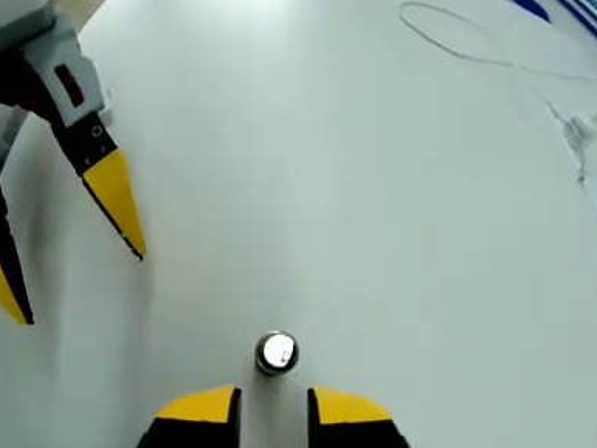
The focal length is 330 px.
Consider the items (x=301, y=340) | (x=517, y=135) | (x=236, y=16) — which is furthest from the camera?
(x=236, y=16)

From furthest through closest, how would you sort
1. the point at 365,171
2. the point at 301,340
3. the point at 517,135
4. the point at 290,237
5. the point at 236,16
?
the point at 236,16, the point at 517,135, the point at 365,171, the point at 290,237, the point at 301,340

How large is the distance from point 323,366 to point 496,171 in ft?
0.701

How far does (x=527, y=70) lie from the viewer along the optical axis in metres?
0.358

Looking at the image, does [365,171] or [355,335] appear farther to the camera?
[365,171]

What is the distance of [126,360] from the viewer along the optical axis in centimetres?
14.4

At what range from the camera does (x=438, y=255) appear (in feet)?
0.644

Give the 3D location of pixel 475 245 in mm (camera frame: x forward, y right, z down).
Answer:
(204, 123, 14)

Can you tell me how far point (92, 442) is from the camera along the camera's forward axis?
11.9cm

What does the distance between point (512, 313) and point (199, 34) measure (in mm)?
363

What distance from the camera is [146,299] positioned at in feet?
0.528

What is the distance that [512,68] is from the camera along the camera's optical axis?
345mm

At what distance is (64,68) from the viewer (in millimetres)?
111

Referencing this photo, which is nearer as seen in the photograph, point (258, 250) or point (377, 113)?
point (258, 250)

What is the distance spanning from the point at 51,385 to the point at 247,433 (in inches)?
4.52

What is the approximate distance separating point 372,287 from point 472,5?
23.47 inches

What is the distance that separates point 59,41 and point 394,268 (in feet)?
0.730

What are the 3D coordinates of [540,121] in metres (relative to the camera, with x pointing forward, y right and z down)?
(0.297, 0.289, -0.123)

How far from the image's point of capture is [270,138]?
0.221m

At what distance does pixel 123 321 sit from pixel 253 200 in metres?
0.105

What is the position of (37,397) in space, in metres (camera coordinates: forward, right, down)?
(0.122, -0.148, 0.099)

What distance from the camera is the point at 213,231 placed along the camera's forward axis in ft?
0.606
